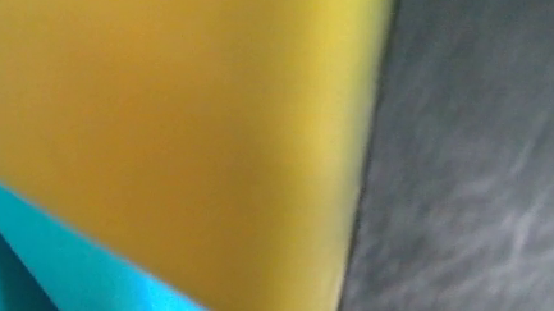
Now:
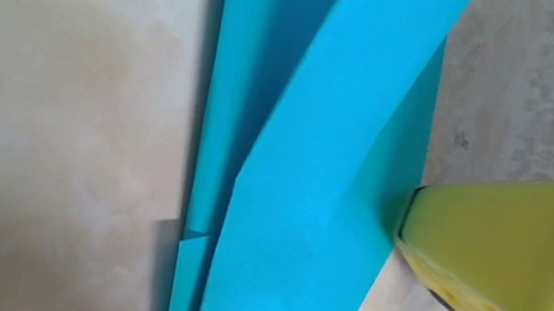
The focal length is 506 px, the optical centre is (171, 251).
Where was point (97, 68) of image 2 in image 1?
out of view
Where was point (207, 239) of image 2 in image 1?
moved
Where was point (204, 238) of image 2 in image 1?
moved
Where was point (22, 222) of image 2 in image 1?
out of view
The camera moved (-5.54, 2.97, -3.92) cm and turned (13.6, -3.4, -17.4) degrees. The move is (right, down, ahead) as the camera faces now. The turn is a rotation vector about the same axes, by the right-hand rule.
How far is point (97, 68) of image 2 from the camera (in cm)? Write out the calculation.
In image 1: out of view, so can't triangulate
Estimated depth: about 6.7 cm
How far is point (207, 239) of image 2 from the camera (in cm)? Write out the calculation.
In image 1: it moved, so can't triangulate
Estimated depth: about 8.5 cm
